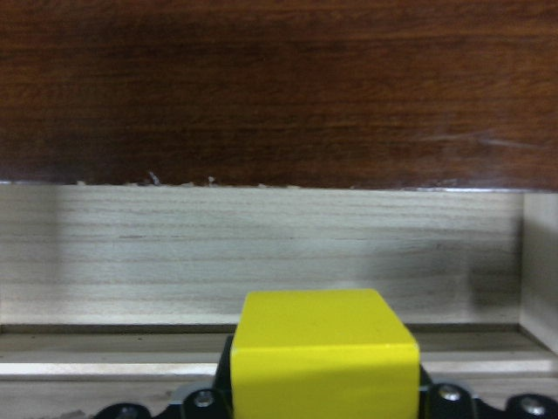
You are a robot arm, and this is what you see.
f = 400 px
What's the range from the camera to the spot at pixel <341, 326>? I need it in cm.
12.6 cm
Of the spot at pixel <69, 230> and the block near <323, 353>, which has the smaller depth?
The block near <323, 353>
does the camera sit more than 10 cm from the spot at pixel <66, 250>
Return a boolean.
True
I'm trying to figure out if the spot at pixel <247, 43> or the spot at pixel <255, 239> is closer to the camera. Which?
The spot at pixel <247, 43>
